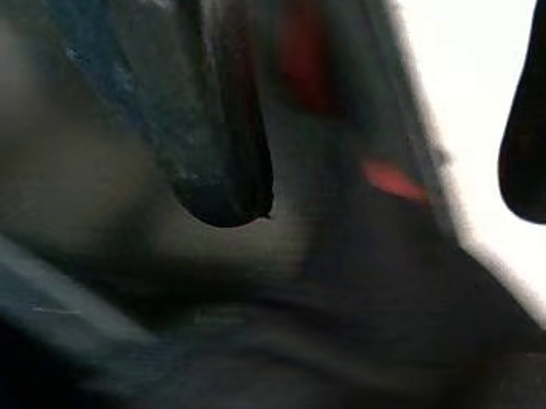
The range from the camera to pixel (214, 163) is 7.6 cm.
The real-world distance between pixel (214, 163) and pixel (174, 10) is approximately 2.2 cm.
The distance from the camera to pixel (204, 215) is 8.8 cm.
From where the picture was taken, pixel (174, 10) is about 5.8 cm away.
